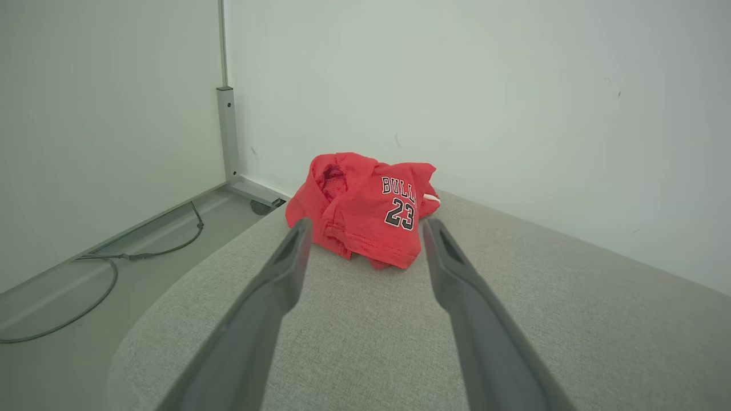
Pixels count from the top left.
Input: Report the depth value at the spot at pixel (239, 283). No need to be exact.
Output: 295 mm.
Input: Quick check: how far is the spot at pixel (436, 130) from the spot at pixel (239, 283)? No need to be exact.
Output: 517 mm.
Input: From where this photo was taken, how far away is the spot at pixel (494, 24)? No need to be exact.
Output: 514 mm.
